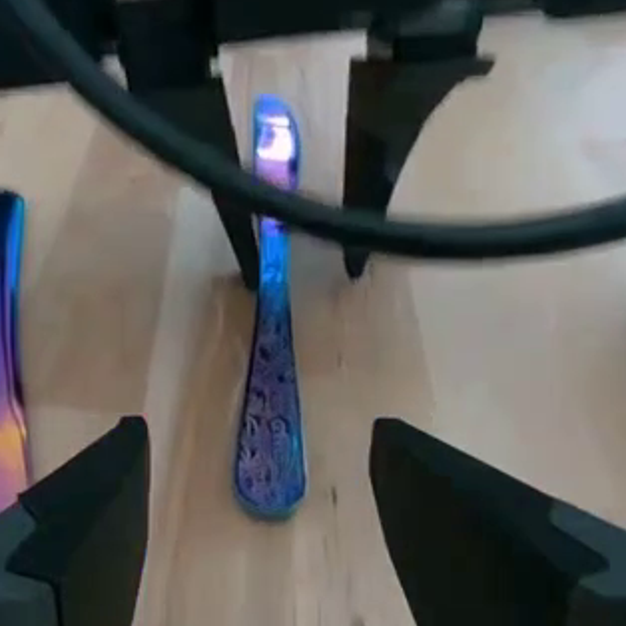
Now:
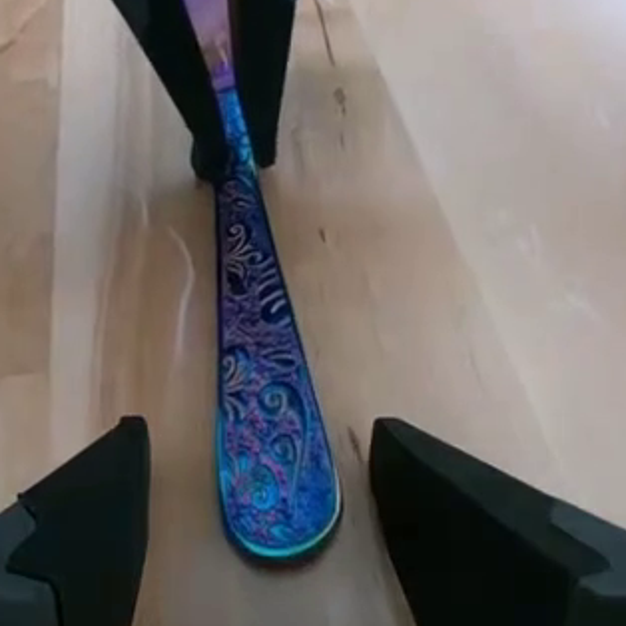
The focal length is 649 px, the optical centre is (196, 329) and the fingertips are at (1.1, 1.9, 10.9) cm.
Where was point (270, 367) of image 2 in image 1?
[277, 407]
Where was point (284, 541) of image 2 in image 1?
[273, 506]
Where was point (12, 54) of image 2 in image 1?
[142, 186]
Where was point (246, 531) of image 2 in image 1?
[250, 498]
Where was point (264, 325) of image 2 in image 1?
[278, 383]
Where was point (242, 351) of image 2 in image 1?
[261, 394]
